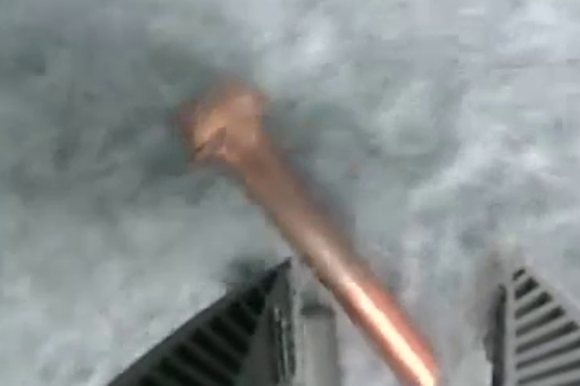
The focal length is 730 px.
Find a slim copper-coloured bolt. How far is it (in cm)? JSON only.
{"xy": [223, 130], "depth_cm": 14.4}
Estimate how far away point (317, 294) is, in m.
0.157
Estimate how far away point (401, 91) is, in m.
0.165
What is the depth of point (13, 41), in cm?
14.7
